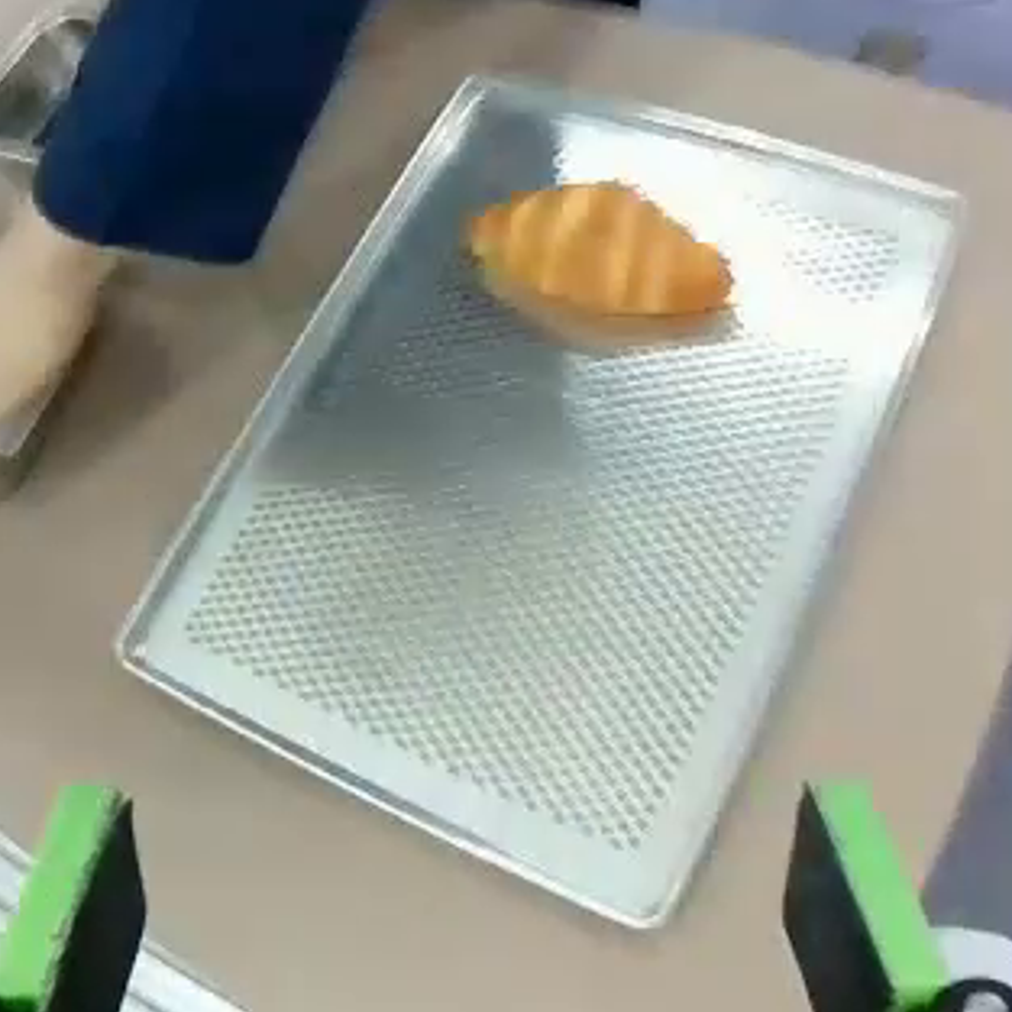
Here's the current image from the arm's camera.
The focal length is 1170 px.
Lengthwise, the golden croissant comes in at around 13.2 centimeters.
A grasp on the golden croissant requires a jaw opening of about 7.2 centimeters.
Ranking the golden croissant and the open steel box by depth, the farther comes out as the open steel box.
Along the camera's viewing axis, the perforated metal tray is 56.0 centimeters out.
